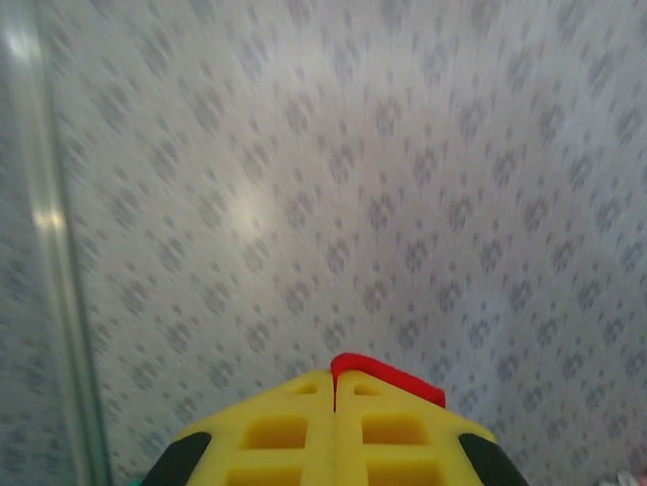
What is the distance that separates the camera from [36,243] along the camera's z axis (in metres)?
0.513

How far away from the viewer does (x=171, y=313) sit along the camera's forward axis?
1.911ft

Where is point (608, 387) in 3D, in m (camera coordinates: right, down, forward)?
(0.487, 0.250, 0.683)

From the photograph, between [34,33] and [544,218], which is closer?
[34,33]

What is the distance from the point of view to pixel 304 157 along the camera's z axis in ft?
1.750

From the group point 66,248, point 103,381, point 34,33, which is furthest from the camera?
point 103,381

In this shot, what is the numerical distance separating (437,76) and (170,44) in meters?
0.340

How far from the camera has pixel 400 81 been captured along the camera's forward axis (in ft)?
1.691

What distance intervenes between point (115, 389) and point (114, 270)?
0.640ft

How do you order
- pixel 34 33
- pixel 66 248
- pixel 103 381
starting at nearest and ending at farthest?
pixel 34 33 → pixel 66 248 → pixel 103 381

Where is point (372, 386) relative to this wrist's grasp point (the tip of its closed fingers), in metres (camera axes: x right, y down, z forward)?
(0.008, -0.006, -0.013)

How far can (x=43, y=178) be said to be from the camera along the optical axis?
0.497 metres

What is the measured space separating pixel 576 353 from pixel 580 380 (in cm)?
5.5

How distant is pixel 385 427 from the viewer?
0.071 meters

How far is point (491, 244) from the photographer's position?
1.935 feet

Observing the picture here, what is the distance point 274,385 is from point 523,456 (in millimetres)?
472

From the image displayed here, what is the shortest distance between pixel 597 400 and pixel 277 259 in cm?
61.3

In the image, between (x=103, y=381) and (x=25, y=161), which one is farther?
(x=103, y=381)

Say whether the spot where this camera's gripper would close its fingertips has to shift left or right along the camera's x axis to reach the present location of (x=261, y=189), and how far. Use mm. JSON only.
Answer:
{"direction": "left", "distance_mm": 93}

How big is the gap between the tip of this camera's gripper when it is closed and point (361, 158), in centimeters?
47.3

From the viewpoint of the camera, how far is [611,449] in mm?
722

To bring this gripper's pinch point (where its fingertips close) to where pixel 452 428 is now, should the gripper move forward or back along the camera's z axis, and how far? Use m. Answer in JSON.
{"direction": "back", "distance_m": 0.029}

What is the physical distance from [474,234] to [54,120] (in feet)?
1.920

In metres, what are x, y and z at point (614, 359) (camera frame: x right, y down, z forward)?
(0.487, 0.198, 0.668)

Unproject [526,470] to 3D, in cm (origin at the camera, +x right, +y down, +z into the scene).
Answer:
(36.2, 41.5, 71.8)

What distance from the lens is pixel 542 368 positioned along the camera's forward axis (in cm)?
65.9

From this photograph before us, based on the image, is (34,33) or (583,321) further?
(583,321)
